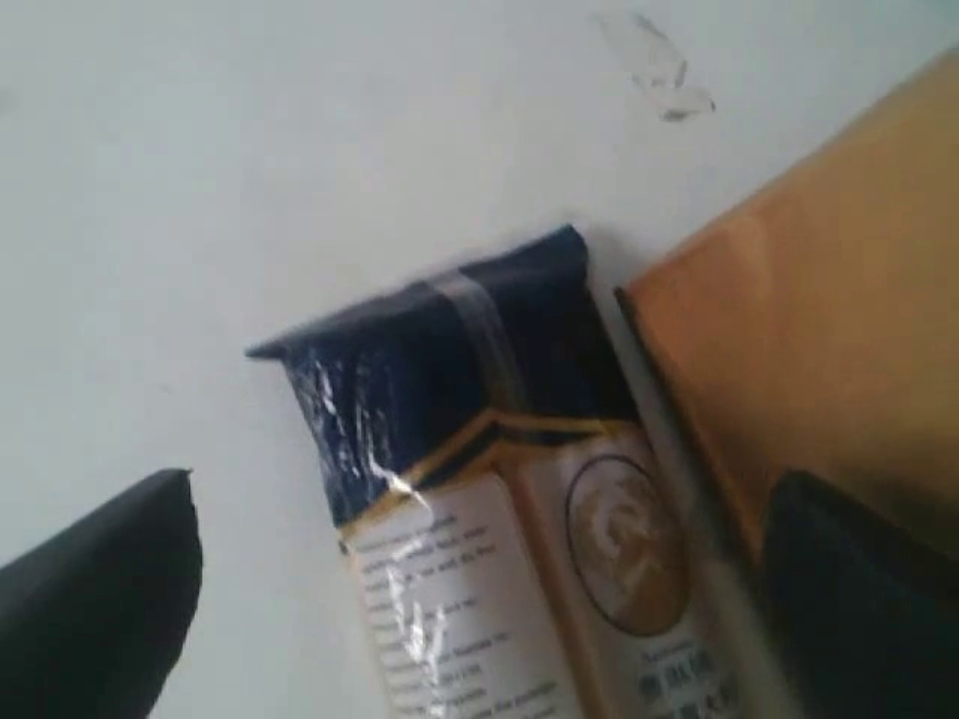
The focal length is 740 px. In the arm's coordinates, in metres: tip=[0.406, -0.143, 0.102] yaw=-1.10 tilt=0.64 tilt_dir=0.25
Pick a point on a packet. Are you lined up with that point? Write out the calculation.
Packet: pixel (504, 517)
Where the gripper would land if lowered vertically: (447, 524)
Gap right in the picture ≈ 0.013 m
Gap up in the picture ≈ 0.001 m
Picture right, in the arm's axes = (cos(yaw), sin(yaw)) = (cos(-1.10), sin(-1.10)) = (0.454, -0.891)
Picture up, in the arm's axes = (-sin(yaw), cos(yaw)) = (0.891, 0.454)
Move = gap right × picture right + gap up × picture up = 0.013 × (0.454, -0.891) + 0.001 × (0.891, 0.454) = (0.007, -0.011) m
New position = tip + move = (0.406, -0.143) + (0.007, -0.011) = (0.413, -0.154) m
Length of the move = √(0.007² + (-0.011)²) = 0.013 m
Lined up (within 0.02 m)? 0.013 < 0.02, so yes
